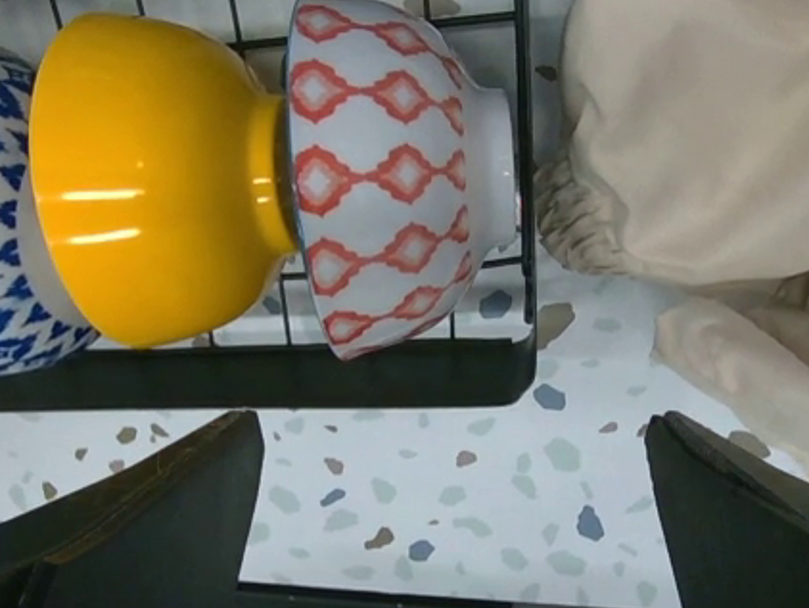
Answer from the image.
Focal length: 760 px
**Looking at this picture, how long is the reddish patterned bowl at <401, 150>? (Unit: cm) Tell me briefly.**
around 9.5 cm

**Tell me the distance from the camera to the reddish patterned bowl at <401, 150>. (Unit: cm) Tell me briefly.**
Estimated at 19.6 cm.

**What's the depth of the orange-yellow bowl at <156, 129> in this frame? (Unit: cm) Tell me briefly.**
About 21.1 cm.

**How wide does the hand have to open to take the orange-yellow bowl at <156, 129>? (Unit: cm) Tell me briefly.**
Looks like 6.7 cm.

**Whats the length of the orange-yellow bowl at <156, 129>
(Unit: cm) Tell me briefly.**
About 9.9 cm, I think.

